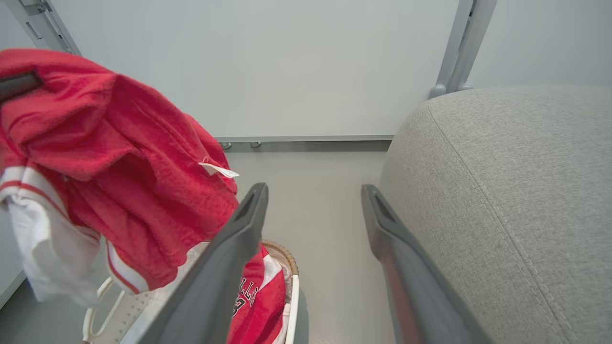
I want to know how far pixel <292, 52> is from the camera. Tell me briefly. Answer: It's 574 mm away.
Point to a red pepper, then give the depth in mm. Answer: I can't spot any red pepper.
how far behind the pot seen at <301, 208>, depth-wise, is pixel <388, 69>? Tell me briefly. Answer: I can't tell, because I don't see any pot.
